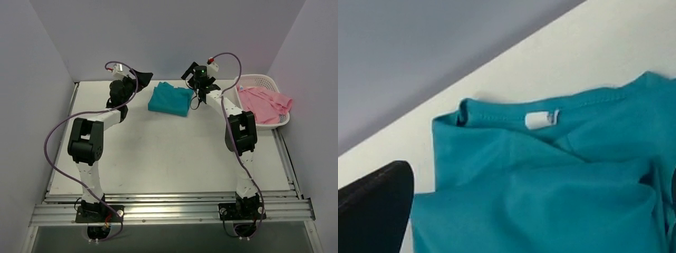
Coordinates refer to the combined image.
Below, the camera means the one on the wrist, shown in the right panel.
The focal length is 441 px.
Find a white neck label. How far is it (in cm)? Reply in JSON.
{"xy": [540, 120], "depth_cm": 31.7}
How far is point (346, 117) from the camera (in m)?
0.428
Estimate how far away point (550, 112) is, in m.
0.316
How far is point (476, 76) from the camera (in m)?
0.379
